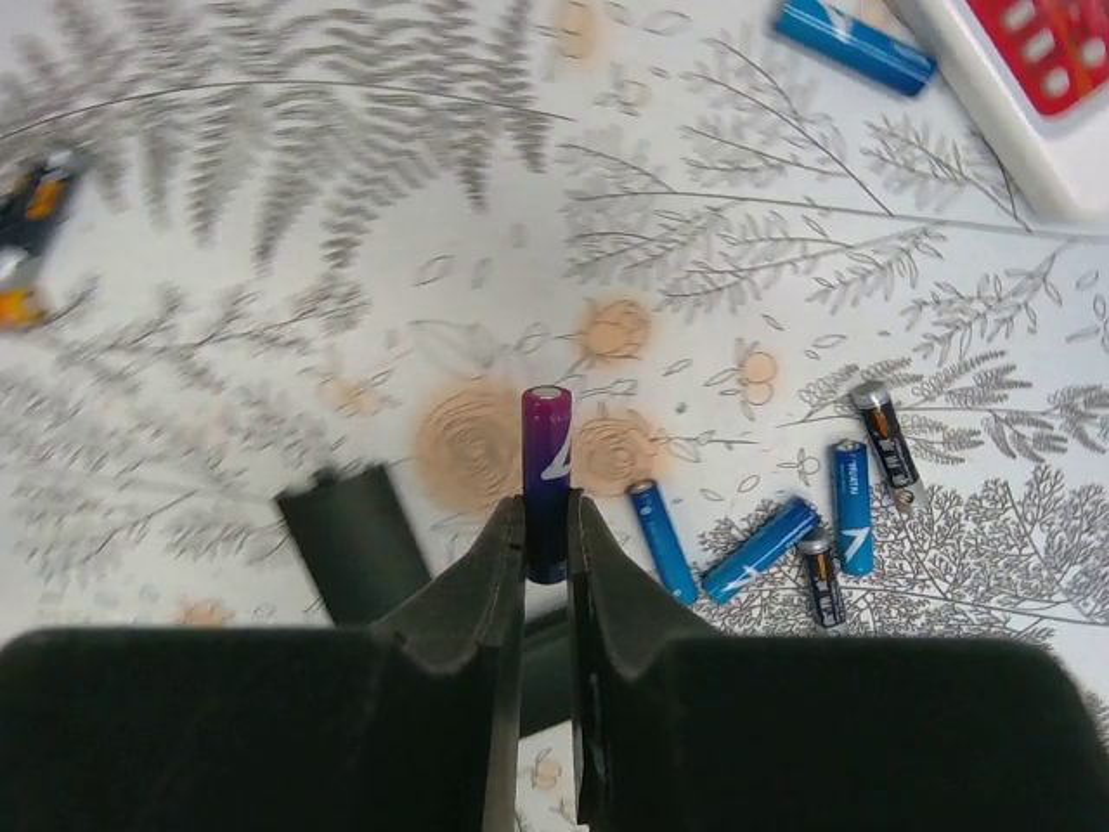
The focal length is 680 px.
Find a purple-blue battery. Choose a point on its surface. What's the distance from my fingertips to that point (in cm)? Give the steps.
Where the fingertips would meet: at (548, 511), depth ≈ 14.9 cm
Purple-blue battery: at (546, 448), depth ≈ 13.5 cm
Forward = object depth - fingertip depth = 13.5 - 14.9 = -1.4 cm
Right of the fingertips ≈ 0.0 cm
Down from the fingertips ≈ -1.4 cm
Total distance = √(forward² + right² + down²) = √((-1.4)² + 0.0² + (-1.4)²) = 2.0 cm
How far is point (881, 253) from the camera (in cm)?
19.4
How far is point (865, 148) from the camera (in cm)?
18.5
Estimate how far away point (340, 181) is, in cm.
19.0
